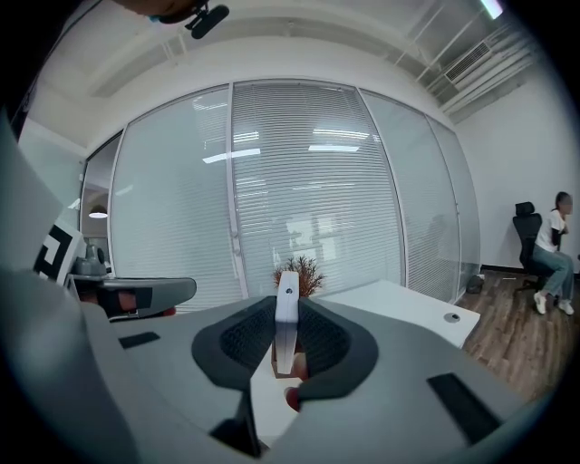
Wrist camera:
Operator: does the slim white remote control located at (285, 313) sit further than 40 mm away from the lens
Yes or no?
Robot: yes
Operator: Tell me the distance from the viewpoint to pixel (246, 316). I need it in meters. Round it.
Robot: 0.07 m, roughly.
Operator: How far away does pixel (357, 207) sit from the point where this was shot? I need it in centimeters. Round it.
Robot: Roughly 78 cm.
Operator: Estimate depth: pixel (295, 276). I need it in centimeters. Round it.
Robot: The depth is 12 cm.
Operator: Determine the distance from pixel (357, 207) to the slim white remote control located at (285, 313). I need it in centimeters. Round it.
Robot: Roughly 83 cm in a straight line.
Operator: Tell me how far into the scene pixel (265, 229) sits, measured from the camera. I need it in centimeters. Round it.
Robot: 73 cm or so.
